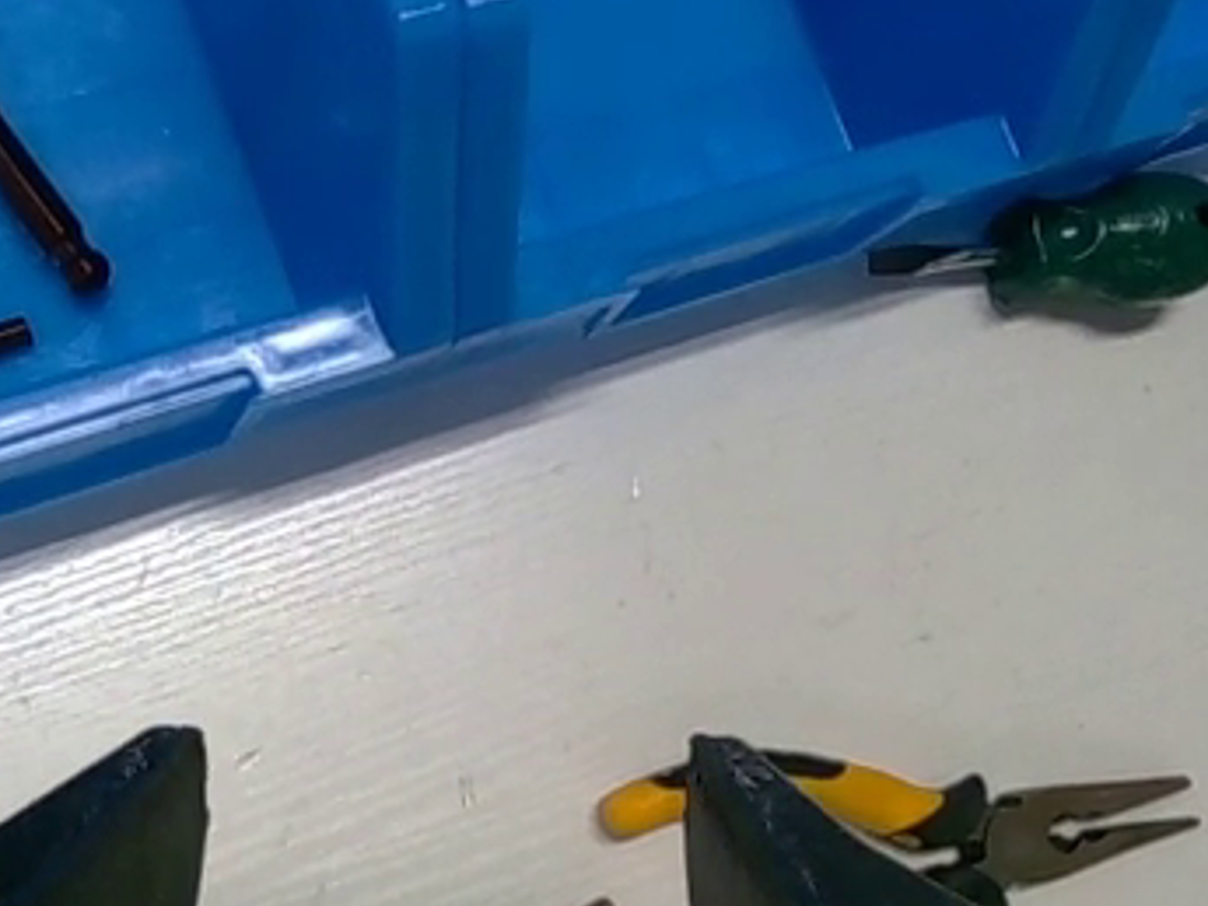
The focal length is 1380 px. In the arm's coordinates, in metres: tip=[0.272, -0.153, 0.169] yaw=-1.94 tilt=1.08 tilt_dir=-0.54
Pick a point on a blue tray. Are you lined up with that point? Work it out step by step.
Blue tray: pixel (411, 64)
Spot straight below the gripper: (250, 805)
Gap right in the picture ≈ 0.006 m
Gap up in the picture ≈ 0.111 m
Picture right, in the arm's axes = (cos(yaw), sin(yaw)) = (cos(-1.94), sin(-1.94)) = (-0.361, -0.933)
Picture up, in the arm's axes = (-sin(yaw), cos(yaw)) = (0.933, -0.361)
Move = gap right · picture right + gap up · picture up = 0.006 · (-0.361, -0.933) + 0.111 · (0.933, -0.361) = (0.101, -0.046) m
Goal = tip + move = (0.272, -0.153) + (0.101, -0.046) = (0.373, -0.199) m
Distance to move = √(0.101² + (-0.046)²) = 0.111 m
Lined up (within 0.02 m)? 0.111 ≥ 0.02, so no
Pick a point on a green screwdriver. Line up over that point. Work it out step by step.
Green screwdriver: pixel (1150, 239)
Spot straight below the gripper: (250, 805)
Gap right in the picture ≈ 0.216 m
Gap up in the picture ≈ 0.141 m
Picture right, in the arm's axes = (cos(yaw), sin(yaw)) = (cos(-1.94), sin(-1.94)) = (-0.361, -0.933)
Picture up, in the arm's axes = (-sin(yaw), cos(yaw)) = (0.933, -0.361)
Move = gap right · picture right + gap up · picture up = 0.216 · (-0.361, -0.933) + 0.141 · (0.933, -0.361) = (0.054, -0.252) m
Goal = tip + move = (0.272, -0.153) + (0.054, -0.252) = (0.326, -0.405) m
Distance to move = √(0.054² + (-0.252)²) = 0.258 m
Lined up before moving (within 0.02 m)? 0.258 ≥ 0.02, so no
